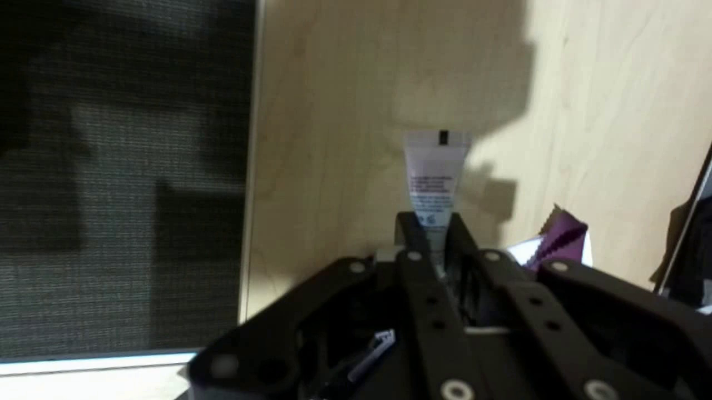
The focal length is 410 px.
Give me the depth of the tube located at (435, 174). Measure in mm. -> Around 153 millimeters.
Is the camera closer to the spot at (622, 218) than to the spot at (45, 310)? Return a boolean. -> True
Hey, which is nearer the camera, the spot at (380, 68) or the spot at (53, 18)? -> The spot at (380, 68).
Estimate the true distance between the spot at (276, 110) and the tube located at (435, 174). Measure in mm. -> Around 100 millimeters.
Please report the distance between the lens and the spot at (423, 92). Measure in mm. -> Around 234 millimeters.
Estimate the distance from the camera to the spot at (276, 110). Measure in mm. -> Around 212 millimeters.
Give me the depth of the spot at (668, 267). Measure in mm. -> Around 349 millimeters.
